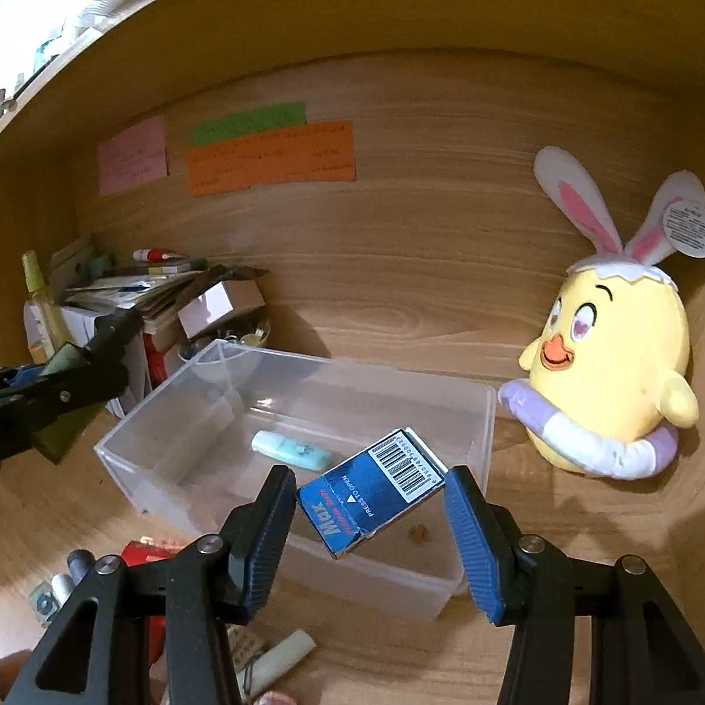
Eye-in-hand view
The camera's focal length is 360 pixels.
Please, the length of the small blue box?
[A] 3.0 cm
[B] 4.9 cm
B
Find the depth of the small blue box.
[A] 6.8 cm
[B] 21.7 cm
[C] 12.2 cm
C
